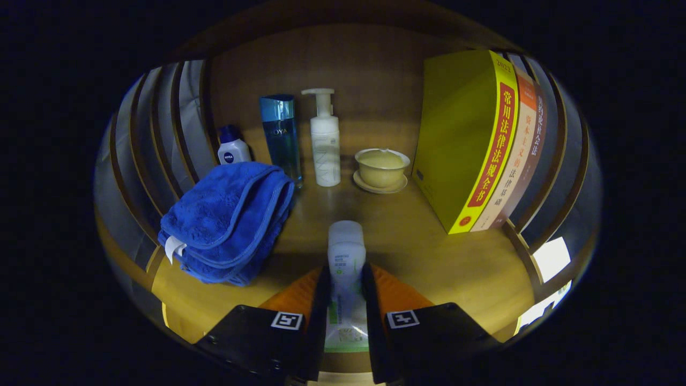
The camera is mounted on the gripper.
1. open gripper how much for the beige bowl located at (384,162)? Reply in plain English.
7 cm or so.
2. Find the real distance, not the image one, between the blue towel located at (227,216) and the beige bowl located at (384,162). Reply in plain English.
Around 22 cm.
